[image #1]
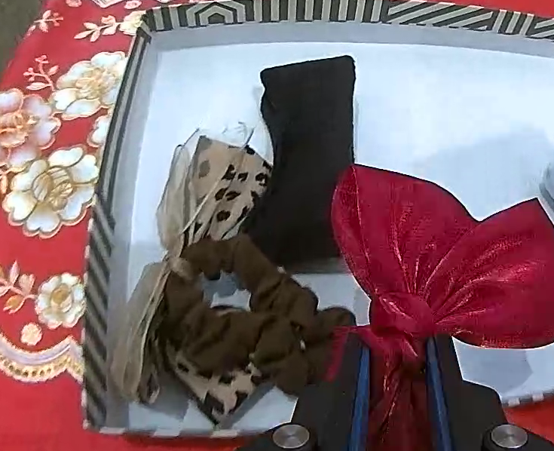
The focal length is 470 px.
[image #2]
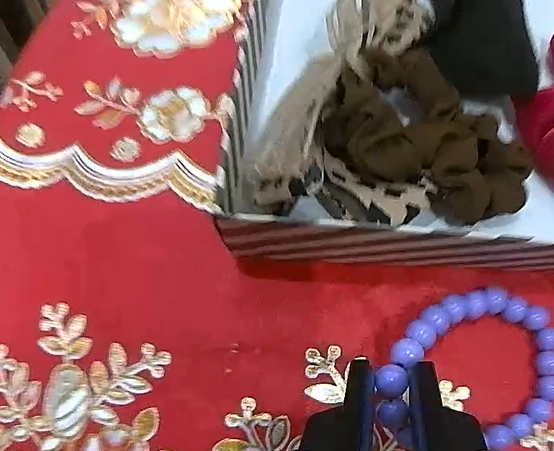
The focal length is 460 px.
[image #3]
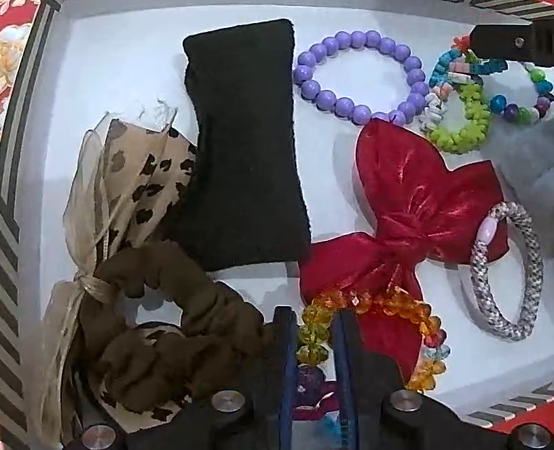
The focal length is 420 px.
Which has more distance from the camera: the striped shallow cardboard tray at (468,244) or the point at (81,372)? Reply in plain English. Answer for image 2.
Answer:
Of the point at (81,372) and the striped shallow cardboard tray at (468,244), the camera is farther from the point at (81,372).
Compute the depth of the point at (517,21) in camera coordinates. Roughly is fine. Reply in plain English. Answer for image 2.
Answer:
Along the camera's viewing axis, the point at (517,21) is 16 centimeters out.
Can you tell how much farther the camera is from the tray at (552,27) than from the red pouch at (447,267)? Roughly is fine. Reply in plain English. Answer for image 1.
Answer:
The extra depth of the tray at (552,27) over the red pouch at (447,267) is 13 centimeters.
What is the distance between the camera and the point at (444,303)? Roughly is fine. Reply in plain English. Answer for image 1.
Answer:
The camera sees the point at (444,303) at a depth of 12 centimeters.
